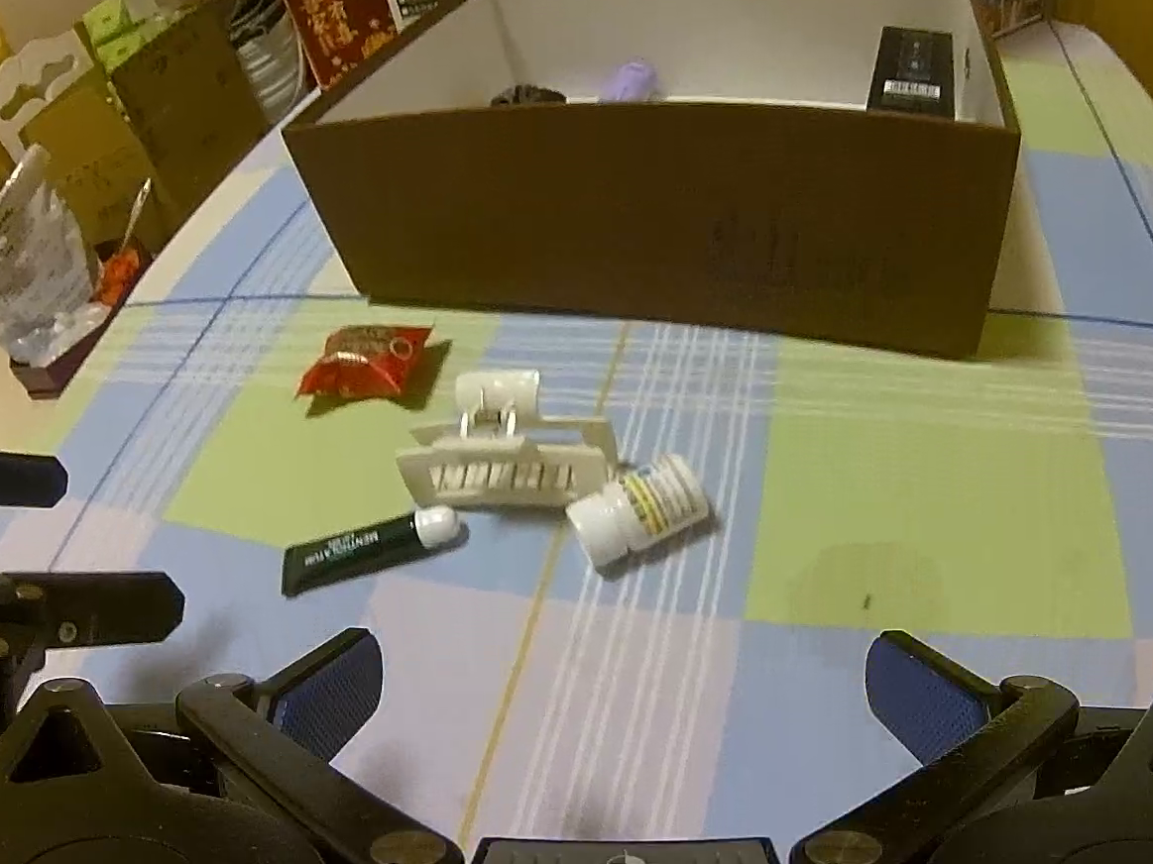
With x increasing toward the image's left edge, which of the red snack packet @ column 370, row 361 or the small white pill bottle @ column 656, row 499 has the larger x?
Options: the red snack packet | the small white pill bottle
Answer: the red snack packet
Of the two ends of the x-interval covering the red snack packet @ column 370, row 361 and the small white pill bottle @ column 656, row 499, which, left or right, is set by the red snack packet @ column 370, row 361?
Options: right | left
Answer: left
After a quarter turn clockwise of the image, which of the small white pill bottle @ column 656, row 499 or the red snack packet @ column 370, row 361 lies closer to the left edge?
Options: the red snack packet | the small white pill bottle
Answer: the small white pill bottle
